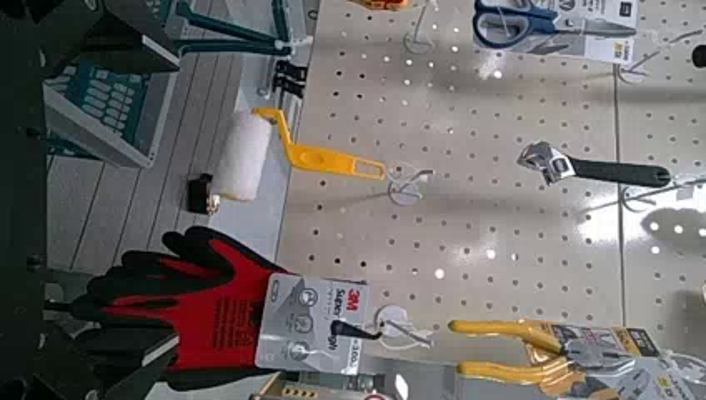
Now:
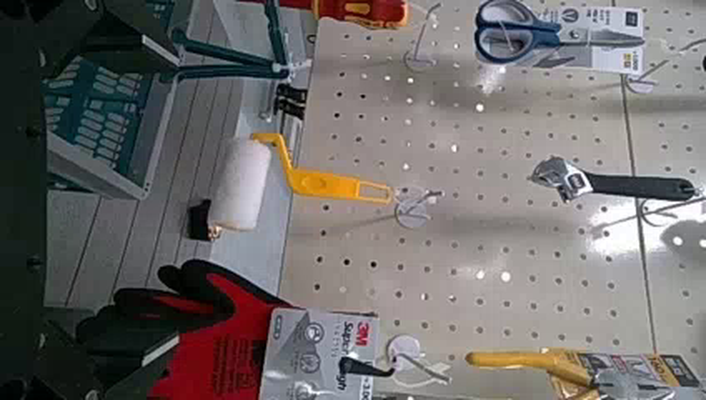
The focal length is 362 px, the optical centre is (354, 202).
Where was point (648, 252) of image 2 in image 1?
[626, 236]
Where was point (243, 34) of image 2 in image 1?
[243, 7]
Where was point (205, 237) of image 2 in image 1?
[203, 210]
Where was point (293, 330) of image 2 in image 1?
[289, 294]
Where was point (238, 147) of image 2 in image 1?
[240, 120]
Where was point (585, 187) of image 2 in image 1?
[568, 171]
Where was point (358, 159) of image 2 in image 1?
[355, 137]
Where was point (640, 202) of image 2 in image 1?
[622, 188]
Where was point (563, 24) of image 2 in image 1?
[559, 12]
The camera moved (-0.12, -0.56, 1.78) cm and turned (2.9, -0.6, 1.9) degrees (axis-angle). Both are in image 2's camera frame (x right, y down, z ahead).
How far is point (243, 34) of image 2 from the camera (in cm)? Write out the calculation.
In image 1: (243, 7)
Lens distortion: small
With the camera's turn undone = (243, 7) rotated by (-2.9, 0.6, -1.9) degrees = (244, 34)
Parallax in x = 244 − 243 = 1 px, too small to triangulate
Depth by eye ≈ 126.1 cm
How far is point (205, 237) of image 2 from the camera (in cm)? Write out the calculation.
In image 1: (203, 210)
Lens distortion: small
With the camera's turn undone = (203, 210) rotated by (-2.9, 0.6, -1.9) degrees = (208, 233)
Parallax in y = 233 − 237 = -4 px, too small to triangulate
Depth by eye ≈ 79.4 cm
